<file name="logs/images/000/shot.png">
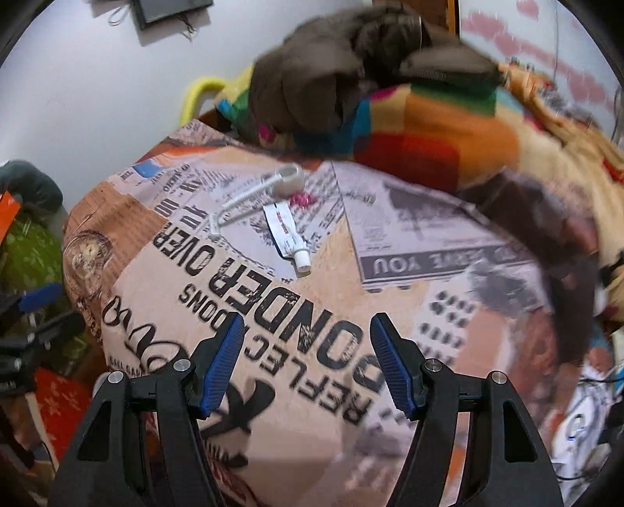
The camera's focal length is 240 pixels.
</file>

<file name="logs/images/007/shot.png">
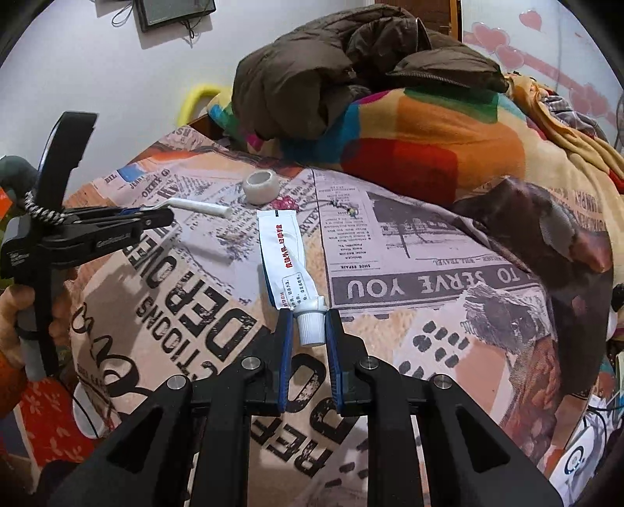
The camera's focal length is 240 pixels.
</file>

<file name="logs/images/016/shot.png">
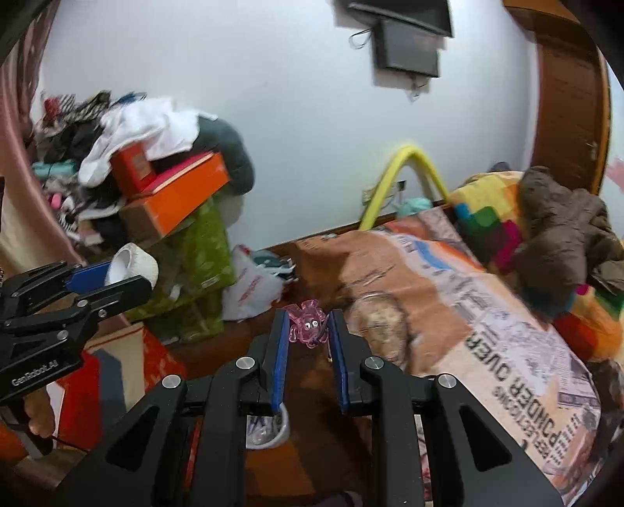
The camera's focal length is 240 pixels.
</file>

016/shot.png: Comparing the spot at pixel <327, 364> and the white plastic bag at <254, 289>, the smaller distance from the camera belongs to the spot at pixel <327, 364>.
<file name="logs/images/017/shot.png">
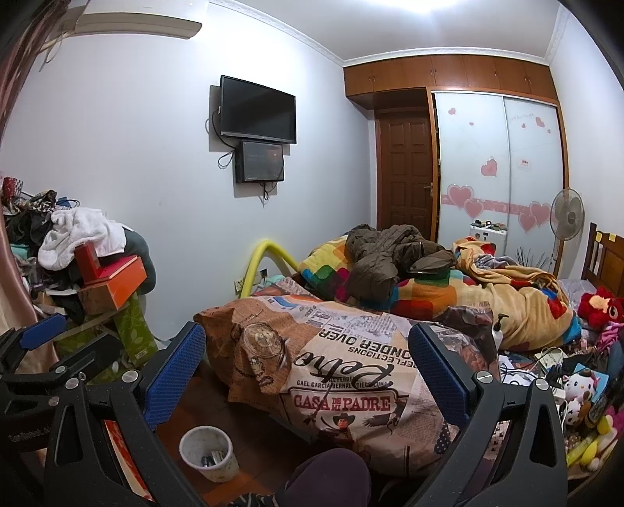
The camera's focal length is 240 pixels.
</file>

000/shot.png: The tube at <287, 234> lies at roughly 24.6 centimetres from the camera.
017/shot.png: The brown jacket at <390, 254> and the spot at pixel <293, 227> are 123.5 centimetres apart.
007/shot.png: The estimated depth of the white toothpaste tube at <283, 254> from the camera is 14.9 centimetres.
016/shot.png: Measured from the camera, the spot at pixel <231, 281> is 74.2 centimetres away.
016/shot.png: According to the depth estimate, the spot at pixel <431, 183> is 140.1 centimetres from the camera.
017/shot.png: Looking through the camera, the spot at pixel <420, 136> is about 254.5 centimetres away.
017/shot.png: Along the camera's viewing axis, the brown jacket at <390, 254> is 92.3 centimetres out.
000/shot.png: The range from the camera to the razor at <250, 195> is 27.2 centimetres.
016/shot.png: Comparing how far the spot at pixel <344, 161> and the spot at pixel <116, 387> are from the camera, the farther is the spot at pixel <344, 161>.
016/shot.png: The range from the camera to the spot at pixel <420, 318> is 41.8 centimetres.
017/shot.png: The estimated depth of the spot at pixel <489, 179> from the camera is 172.6 centimetres.
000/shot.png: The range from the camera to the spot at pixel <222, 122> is 64.8 centimetres.
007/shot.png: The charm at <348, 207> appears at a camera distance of 23.4 centimetres.
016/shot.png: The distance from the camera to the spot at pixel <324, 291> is 53.0 centimetres.
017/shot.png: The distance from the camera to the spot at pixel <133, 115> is 86.6 centimetres.
